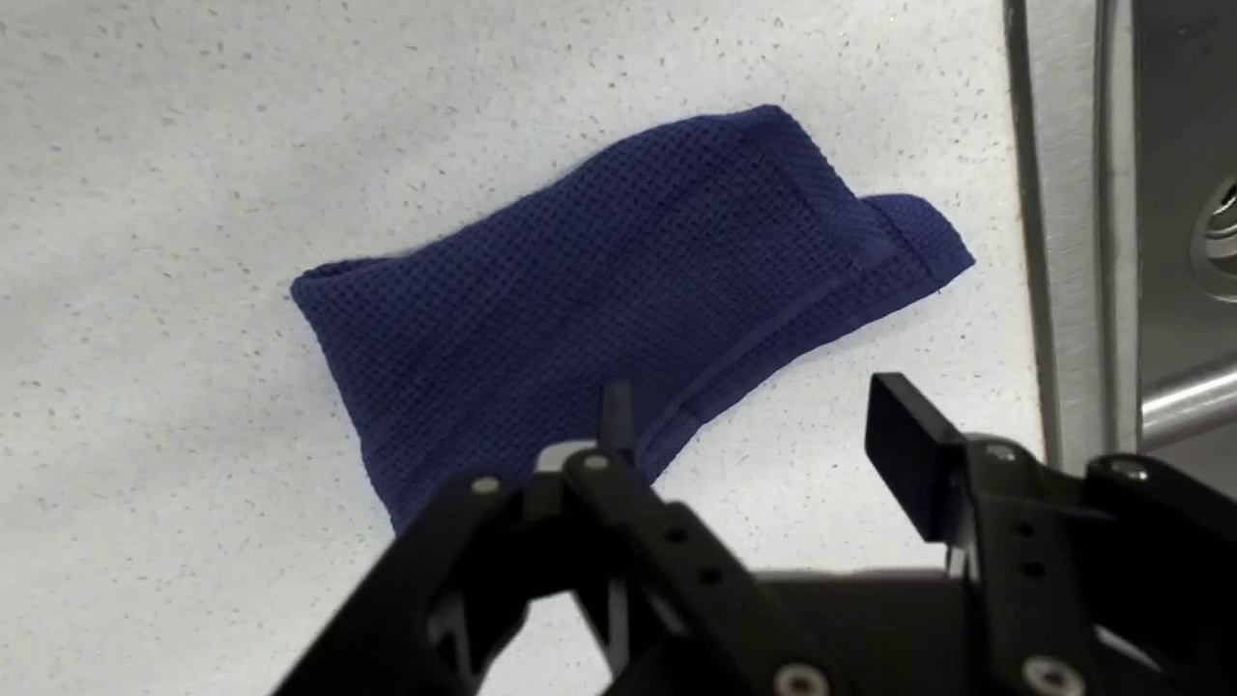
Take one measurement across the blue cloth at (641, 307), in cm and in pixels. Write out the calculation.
True size ≈ 23.8 cm
Opposite edges: (356, 427), (908, 196)
Apparent size = sqrt((908 - 356)^2 + (427 - 196)^2) = 598 px
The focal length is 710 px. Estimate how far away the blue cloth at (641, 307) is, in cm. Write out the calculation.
Depth = focal length * true size / apparent size = 710 * 23.8 / 598 = 28.3 cm
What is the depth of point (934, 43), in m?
0.253
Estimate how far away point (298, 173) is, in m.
0.255
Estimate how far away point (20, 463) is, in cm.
30.6
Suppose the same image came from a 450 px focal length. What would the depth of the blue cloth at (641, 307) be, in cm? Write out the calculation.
Depth = focal length * true size / apparent size = 450 * 23.8 / 598 = 17.9 cm
